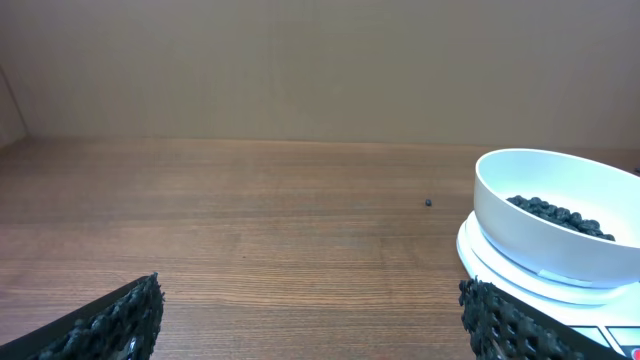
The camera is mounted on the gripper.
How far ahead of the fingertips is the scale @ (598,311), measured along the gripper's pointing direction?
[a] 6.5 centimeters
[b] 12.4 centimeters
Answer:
b
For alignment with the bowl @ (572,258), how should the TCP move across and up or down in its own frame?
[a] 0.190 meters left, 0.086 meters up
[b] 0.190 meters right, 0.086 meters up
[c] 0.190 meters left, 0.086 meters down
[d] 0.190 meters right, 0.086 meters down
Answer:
d
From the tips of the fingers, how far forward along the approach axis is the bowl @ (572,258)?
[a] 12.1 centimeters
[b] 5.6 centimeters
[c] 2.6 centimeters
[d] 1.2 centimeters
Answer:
a
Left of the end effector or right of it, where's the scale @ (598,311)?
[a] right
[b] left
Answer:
a
